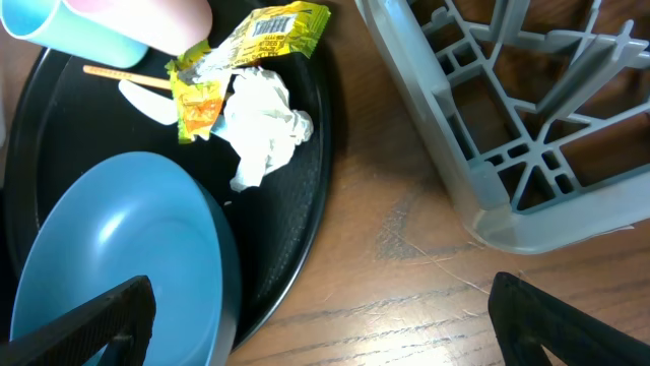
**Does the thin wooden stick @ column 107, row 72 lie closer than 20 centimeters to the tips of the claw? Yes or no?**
No

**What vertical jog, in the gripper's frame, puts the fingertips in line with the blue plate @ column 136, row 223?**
Down by 7.6 centimeters

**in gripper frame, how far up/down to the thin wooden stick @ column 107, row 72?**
Up by 3.6 centimeters

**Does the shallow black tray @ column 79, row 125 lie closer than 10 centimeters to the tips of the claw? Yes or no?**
No

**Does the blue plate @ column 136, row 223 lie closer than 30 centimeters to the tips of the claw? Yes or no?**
Yes

